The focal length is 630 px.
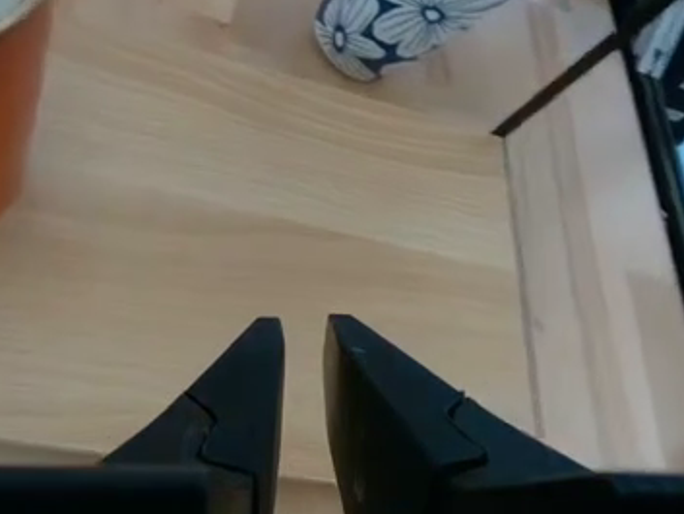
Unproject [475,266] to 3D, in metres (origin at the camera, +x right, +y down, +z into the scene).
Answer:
(0.066, 0.005, 0.330)

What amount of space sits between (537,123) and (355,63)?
0.510ft

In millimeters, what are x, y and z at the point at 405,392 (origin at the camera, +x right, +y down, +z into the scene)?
(7, 16, 77)

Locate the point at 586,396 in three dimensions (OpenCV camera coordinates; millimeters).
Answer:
(138, 80, 388)

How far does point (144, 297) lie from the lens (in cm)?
24.7

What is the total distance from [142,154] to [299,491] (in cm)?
16.8

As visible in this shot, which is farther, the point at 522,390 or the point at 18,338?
the point at 522,390

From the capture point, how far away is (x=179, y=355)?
24.4 centimetres

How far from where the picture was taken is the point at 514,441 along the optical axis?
0.067 meters

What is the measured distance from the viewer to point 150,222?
261 millimetres

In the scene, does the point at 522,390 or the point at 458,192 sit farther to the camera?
the point at 458,192

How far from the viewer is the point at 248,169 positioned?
0.963ft

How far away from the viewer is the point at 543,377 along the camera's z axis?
0.379 meters

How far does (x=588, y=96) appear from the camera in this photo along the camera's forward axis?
0.514 m

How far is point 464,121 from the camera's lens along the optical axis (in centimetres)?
43.9

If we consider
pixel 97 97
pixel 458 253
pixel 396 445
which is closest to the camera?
pixel 396 445

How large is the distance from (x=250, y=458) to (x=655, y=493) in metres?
0.035

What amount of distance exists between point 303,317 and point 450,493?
0.219 metres

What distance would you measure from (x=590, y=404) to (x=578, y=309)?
59 millimetres

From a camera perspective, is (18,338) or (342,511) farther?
(342,511)

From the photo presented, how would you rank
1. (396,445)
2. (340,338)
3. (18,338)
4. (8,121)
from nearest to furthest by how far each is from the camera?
1. (396,445)
2. (340,338)
3. (8,121)
4. (18,338)

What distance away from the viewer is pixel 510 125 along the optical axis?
36.6 centimetres

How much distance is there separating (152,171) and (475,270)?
0.548 feet
